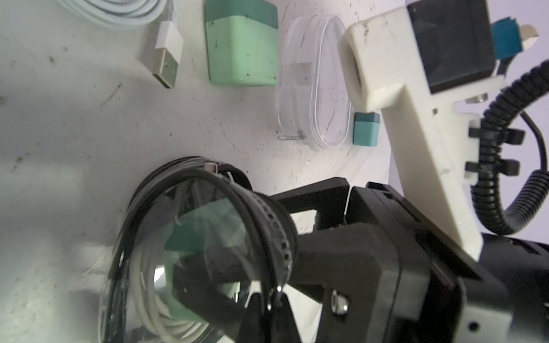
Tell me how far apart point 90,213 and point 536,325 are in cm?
17.4

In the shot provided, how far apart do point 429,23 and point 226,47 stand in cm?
9.6

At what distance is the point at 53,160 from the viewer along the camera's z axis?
0.329 ft

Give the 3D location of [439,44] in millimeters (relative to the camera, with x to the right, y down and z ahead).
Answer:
(56, -41, 91)

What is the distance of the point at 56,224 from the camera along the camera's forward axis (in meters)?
0.10

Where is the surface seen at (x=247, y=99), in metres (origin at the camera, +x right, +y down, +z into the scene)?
(-0.019, -0.048, 0.188)

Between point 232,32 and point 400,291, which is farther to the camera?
point 232,32

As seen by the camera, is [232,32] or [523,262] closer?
[523,262]

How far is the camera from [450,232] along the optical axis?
10.2 cm

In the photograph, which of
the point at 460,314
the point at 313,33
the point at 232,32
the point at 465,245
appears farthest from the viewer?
the point at 313,33

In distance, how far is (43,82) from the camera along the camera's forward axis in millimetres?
94

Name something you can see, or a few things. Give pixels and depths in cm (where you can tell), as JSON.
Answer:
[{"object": "loose mint green adapter", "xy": [242, 38], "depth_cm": 13.9}, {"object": "small teal adapter", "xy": [366, 128]}]

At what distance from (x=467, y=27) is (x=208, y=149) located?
132 millimetres

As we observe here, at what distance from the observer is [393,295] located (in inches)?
3.26

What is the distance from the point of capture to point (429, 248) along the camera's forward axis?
0.334 feet

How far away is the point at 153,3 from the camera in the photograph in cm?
11.7

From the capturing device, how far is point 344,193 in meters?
0.15

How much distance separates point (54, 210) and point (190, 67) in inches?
3.43
